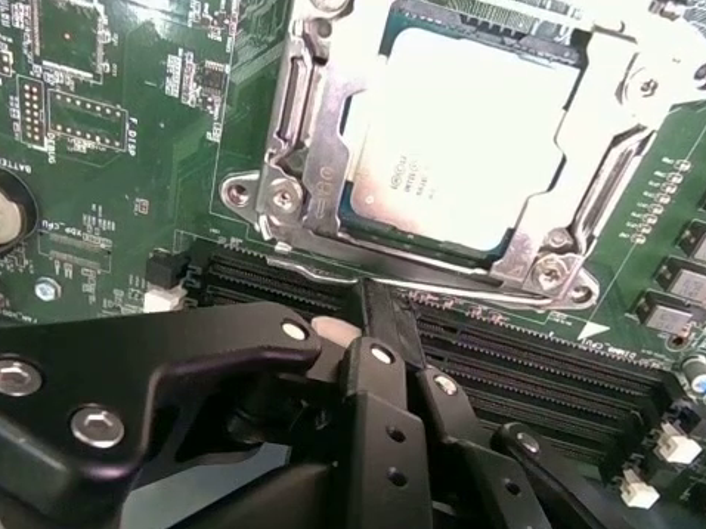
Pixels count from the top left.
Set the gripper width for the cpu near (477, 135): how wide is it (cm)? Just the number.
4.5
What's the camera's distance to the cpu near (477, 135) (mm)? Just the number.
131
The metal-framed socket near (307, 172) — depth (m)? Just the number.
0.141
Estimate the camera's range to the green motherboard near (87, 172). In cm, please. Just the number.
15.5
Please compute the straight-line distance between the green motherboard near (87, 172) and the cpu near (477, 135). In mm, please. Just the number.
101
